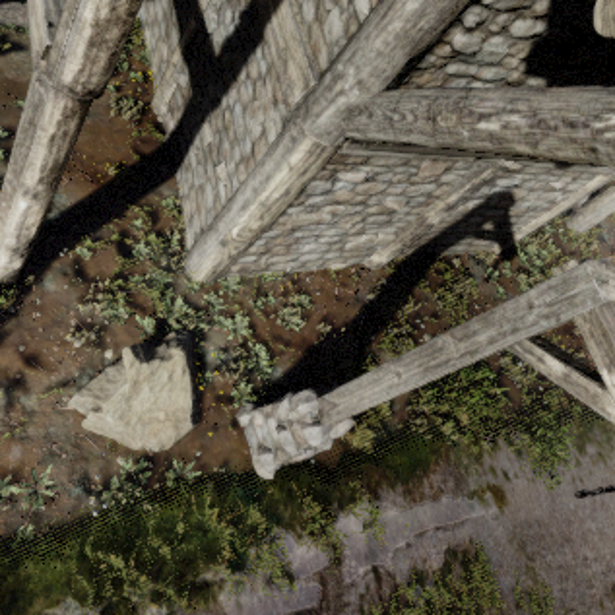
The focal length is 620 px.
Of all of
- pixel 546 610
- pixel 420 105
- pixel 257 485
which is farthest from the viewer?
pixel 546 610

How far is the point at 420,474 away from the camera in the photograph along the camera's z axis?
26.8 ft

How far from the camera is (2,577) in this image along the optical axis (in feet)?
20.5

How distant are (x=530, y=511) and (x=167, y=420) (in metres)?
4.92

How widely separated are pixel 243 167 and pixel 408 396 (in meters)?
3.96

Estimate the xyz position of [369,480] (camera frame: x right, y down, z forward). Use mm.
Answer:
(781, 2030, 7879)

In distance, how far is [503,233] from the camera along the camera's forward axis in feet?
31.6

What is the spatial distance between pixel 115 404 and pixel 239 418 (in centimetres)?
147

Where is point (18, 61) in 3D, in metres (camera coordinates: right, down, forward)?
(-4.03, -3.48, 8.49)

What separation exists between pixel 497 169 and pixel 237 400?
4117 millimetres

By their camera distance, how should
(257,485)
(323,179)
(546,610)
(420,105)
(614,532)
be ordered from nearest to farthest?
1. (420,105)
2. (323,179)
3. (257,485)
4. (546,610)
5. (614,532)

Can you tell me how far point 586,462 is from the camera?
935cm

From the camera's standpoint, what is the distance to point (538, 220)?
937cm

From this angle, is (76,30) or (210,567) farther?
(210,567)

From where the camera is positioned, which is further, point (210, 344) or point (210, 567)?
point (210, 344)

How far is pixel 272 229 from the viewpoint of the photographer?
7.24m

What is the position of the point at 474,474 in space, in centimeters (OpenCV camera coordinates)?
(223, 213, 848)

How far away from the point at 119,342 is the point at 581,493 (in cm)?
518

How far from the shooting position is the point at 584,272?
152 inches

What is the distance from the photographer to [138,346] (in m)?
7.00

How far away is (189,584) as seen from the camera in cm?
671

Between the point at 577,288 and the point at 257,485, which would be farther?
the point at 257,485

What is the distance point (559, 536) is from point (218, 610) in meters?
4.65
